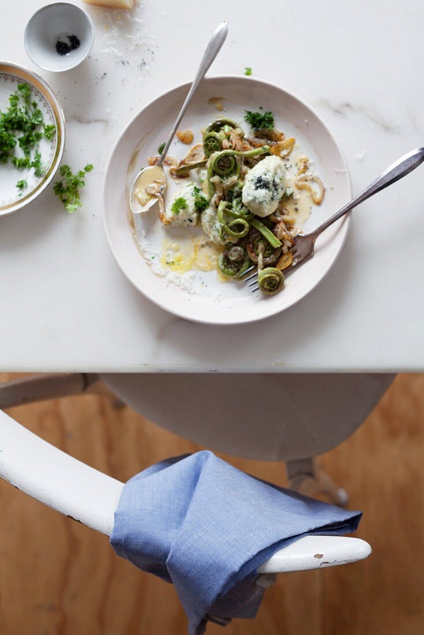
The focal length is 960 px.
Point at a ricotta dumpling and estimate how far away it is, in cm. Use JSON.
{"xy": [264, 186], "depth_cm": 86.9}
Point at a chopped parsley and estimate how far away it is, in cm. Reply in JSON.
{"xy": [70, 186], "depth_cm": 91.2}
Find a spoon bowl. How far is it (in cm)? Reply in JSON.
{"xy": [145, 186], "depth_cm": 90.6}
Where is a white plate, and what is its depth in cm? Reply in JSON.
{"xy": [194, 119], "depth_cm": 91.6}
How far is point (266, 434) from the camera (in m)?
1.02
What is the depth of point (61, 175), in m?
0.92
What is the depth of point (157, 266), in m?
0.91
